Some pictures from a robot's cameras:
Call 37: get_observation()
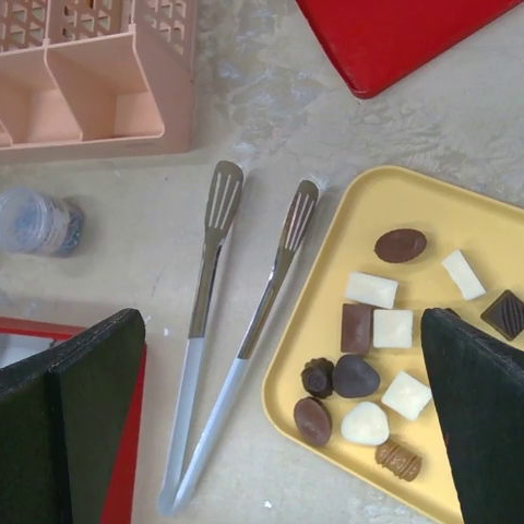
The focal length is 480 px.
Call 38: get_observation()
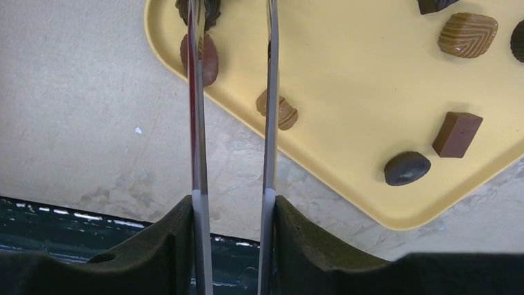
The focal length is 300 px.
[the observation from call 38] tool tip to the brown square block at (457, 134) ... 0.20 m
